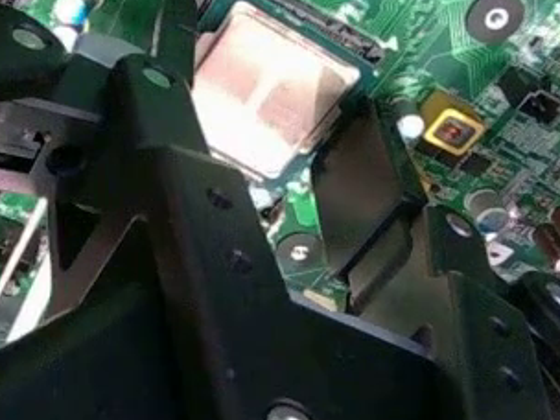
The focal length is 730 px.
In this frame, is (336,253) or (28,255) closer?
(336,253)

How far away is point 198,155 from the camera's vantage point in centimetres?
9.6

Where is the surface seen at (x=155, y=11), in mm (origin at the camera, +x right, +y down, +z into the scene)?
(-26, -41, 145)

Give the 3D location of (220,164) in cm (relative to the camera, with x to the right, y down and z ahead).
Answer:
(-0.8, -0.6, 9.5)

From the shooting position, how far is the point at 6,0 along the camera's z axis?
0.453 feet

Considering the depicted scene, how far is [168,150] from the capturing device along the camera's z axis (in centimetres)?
9.2

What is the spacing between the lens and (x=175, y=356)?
73 millimetres

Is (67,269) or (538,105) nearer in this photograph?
(67,269)

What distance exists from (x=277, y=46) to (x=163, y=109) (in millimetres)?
50

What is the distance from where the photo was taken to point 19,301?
0.190 metres

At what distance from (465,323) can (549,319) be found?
2.9cm

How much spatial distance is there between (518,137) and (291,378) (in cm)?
12.2

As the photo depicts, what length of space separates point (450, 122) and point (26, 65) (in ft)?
0.315

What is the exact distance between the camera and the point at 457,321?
0.323ft

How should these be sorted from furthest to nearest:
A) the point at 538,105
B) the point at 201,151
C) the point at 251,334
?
the point at 538,105
the point at 201,151
the point at 251,334

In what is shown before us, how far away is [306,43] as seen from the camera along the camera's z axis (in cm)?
14.8

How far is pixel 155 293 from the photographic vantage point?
8.0 centimetres

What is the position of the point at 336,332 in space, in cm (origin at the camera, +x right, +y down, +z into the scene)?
(0.7, 1.4, 9.0)

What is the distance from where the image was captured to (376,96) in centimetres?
15.8

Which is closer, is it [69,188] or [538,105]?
[69,188]

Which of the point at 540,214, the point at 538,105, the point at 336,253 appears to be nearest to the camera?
the point at 336,253

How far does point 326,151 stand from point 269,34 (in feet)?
0.099

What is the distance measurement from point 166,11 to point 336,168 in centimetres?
4.8
